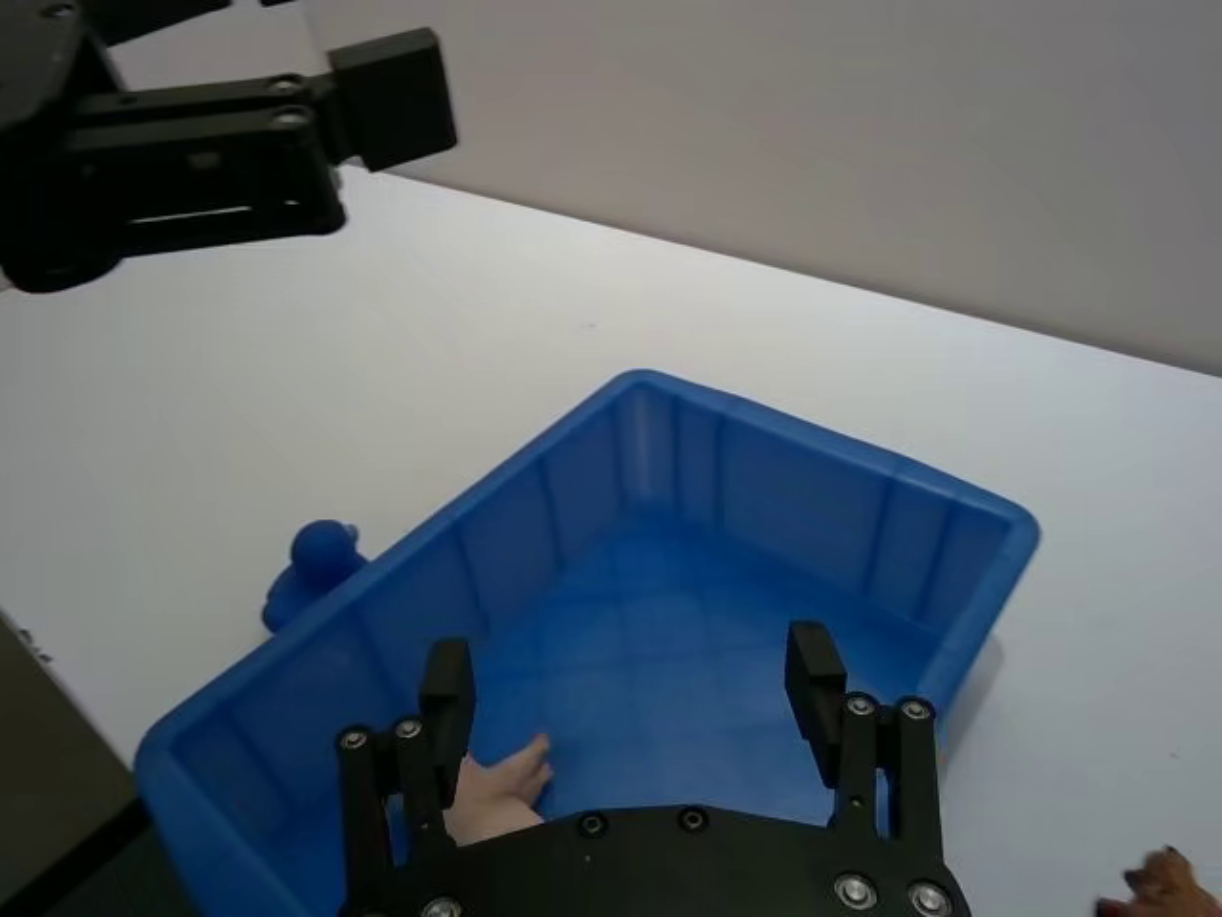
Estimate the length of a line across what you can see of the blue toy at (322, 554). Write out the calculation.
Real size ~ 5.0 cm
Endpoints: (265, 598), (356, 529)
Size in pixels = sqrt((356 - 265)**2 + (598 - 529)**2) = 114 px
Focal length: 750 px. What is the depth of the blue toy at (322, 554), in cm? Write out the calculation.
Depth = focal length * real size / size in pixels = 750 * 5.0 / 114 = 32.9 cm
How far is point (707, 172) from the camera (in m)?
0.561
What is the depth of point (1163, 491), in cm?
35.7
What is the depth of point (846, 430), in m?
0.411
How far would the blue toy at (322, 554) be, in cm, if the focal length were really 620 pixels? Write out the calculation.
Depth = focal length * real size / size in pixels = 620 * 5.0 / 114 = 27.2 cm
